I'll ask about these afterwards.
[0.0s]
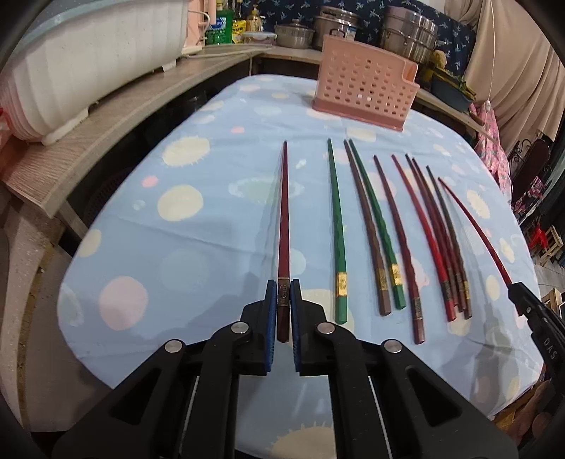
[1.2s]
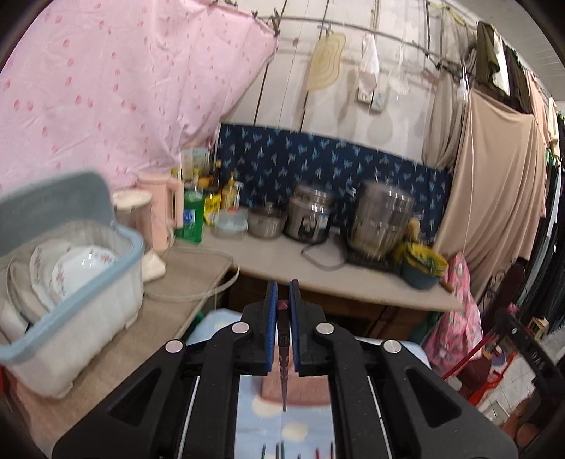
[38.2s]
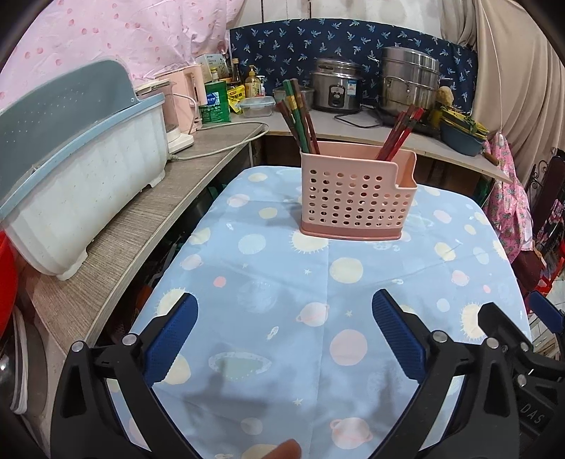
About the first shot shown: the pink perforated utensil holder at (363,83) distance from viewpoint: 29.4 cm
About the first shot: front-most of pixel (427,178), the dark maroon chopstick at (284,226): the dark maroon chopstick at (284,226)
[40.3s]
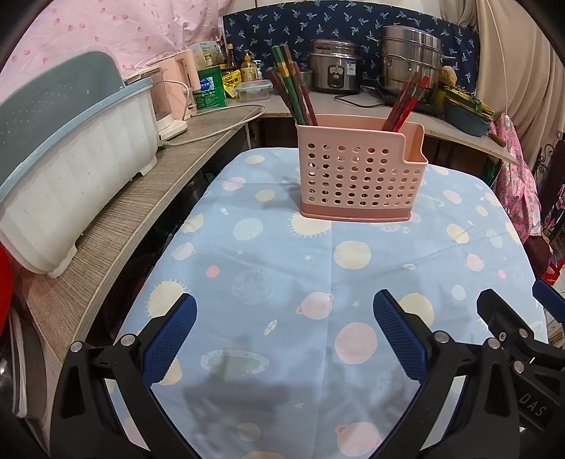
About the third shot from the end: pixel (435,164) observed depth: 107.3 cm
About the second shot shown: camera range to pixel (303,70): 107.5 cm
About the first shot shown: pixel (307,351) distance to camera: 6.5 cm
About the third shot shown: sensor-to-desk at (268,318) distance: 26.5 cm
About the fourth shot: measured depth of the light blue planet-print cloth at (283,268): 27.6 cm
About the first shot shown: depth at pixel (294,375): 11.9 cm
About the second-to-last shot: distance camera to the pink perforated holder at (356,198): 30.6 cm
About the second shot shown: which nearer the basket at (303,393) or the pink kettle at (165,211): the basket
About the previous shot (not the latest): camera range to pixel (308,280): 30.5 cm
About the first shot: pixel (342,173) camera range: 24.3 cm
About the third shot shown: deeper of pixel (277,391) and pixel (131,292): pixel (131,292)
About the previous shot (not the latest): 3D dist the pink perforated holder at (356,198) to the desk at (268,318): 21.0 cm
